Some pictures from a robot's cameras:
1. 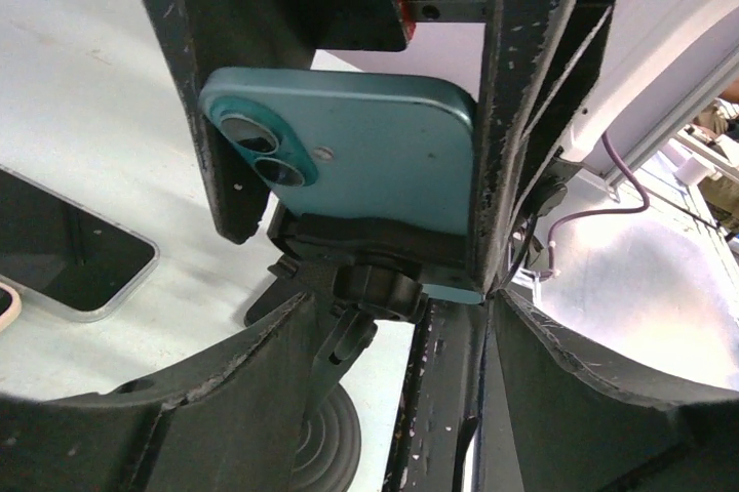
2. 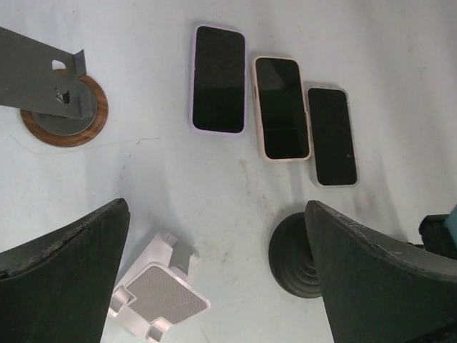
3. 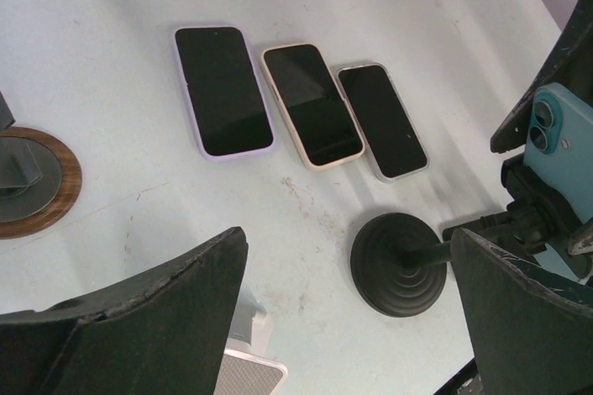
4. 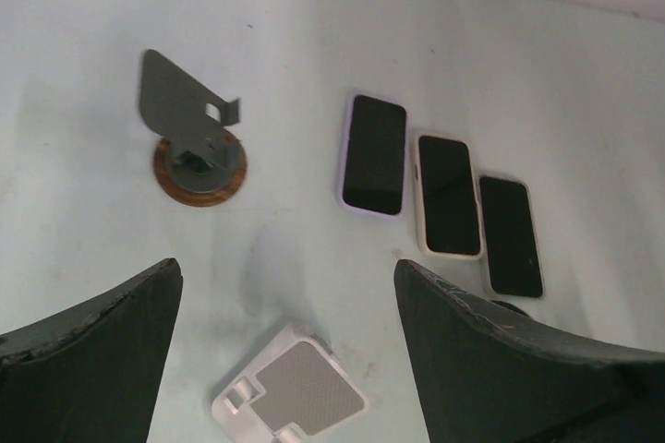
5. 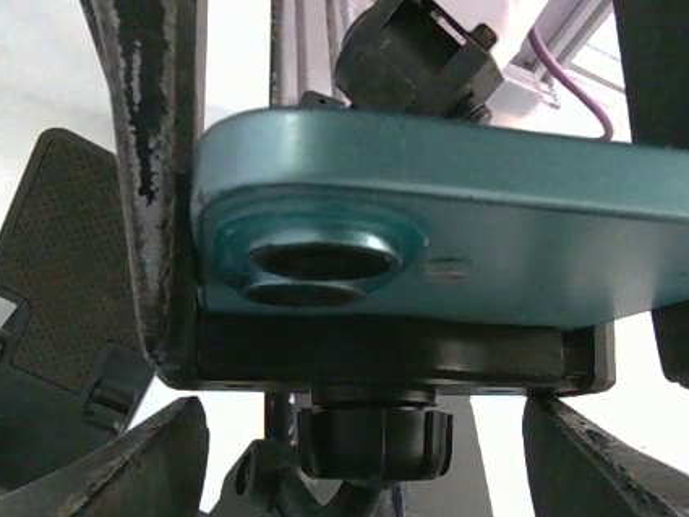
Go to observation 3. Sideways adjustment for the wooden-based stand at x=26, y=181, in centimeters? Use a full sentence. The left/right gap between the gripper fingers and the wooden-based stand at x=26, y=181 measures 21.8 centimeters to the left.
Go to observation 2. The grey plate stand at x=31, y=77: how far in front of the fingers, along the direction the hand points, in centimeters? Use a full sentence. Depth-wise, along the approach, the grey plate stand at x=31, y=77 lies in front of the fingers by 15.1 centimeters.
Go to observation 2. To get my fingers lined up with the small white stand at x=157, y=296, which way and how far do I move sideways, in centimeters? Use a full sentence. To line the gripper up with the small white stand at x=157, y=296, it needs to move 5.3 centimeters to the left.
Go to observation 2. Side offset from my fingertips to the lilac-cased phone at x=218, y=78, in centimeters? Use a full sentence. The left/right displacement of the lilac-cased phone at x=218, y=78 relative to the tool tip is 0.3 centimeters to the right.
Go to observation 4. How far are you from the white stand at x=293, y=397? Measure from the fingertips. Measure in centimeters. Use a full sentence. Measured from the fingertips, the white stand at x=293, y=397 is 17.1 centimeters away.
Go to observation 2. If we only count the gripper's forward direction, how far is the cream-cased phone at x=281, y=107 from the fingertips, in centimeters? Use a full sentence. The approach-axis offset between the TCP and the cream-cased phone at x=281, y=107 is 26.0 centimeters.
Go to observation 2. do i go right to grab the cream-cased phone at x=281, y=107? yes
